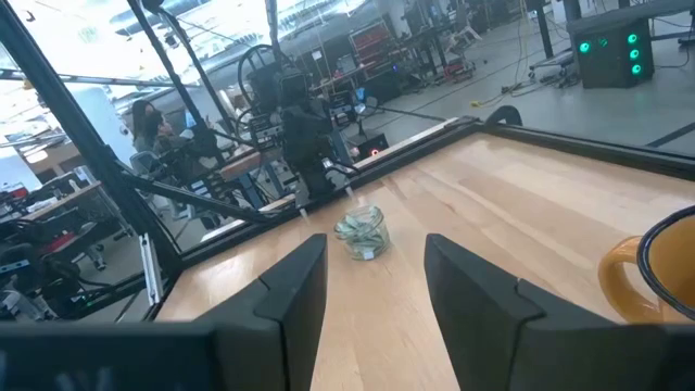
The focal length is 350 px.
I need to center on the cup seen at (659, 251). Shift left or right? Easy: right.
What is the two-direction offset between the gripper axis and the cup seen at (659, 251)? The gripper should go 0.157 metres right and 0.038 metres down.
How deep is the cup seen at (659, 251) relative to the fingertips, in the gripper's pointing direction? 0.066 metres along the approach axis.
